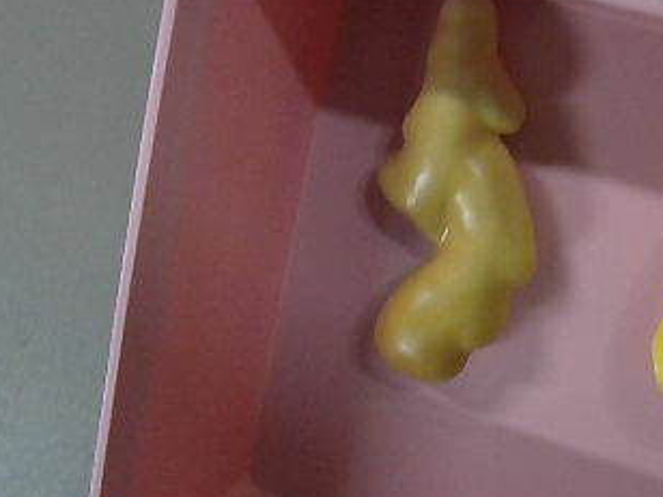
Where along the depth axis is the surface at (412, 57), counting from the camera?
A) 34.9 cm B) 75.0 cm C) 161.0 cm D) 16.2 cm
A

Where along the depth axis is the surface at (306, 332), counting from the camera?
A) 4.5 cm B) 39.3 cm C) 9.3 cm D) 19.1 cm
B

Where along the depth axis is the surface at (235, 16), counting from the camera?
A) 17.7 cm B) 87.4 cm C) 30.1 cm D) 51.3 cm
C

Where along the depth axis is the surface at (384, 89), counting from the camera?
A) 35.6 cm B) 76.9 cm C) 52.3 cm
A

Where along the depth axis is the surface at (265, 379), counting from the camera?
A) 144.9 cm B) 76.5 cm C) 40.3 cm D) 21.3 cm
C

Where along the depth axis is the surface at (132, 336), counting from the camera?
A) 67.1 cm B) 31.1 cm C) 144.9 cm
B

